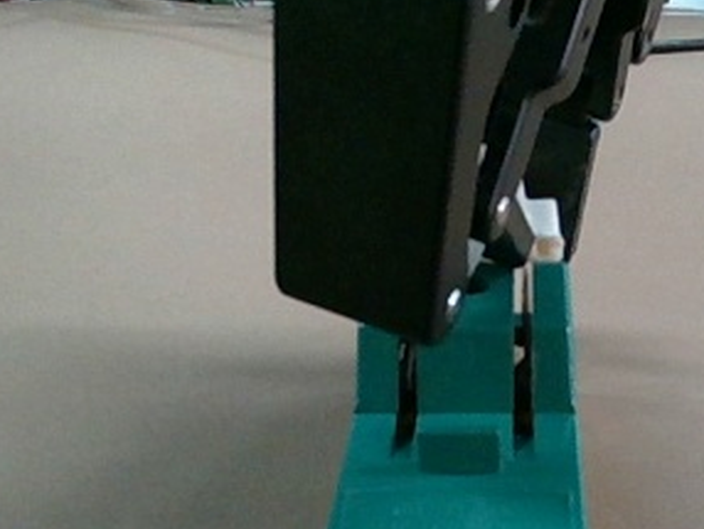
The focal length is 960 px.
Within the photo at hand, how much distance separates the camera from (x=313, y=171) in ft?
0.484

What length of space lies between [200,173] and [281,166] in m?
0.242

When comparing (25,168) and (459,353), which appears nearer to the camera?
(459,353)

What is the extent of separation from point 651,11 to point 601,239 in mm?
128

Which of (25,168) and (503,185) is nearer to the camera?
(503,185)

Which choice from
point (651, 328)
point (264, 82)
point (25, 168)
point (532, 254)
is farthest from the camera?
point (264, 82)

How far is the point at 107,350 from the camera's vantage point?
275 mm

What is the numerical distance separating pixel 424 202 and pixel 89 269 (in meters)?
0.200

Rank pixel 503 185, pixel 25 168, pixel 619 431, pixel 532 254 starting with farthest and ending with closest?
1. pixel 25 168
2. pixel 619 431
3. pixel 532 254
4. pixel 503 185

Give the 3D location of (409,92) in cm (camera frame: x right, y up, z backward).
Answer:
(0.8, 2.3, -13.5)

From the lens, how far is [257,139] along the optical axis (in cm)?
41.7

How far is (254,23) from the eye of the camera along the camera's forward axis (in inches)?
22.95

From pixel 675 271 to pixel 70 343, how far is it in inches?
7.01

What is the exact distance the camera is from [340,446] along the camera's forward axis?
0.226m

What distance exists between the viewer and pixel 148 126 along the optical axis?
1.433 ft

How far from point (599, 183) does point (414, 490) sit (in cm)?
22.0

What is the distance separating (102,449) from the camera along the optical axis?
235 mm

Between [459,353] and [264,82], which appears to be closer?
[459,353]

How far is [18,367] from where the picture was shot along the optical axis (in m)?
0.270

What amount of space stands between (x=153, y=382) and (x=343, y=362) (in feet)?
0.159

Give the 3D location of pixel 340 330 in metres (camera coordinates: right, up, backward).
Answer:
(-0.002, -0.019, -0.273)

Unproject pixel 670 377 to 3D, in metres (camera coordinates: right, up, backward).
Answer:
(0.082, -0.029, -0.237)

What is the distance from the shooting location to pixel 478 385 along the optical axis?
0.175 meters
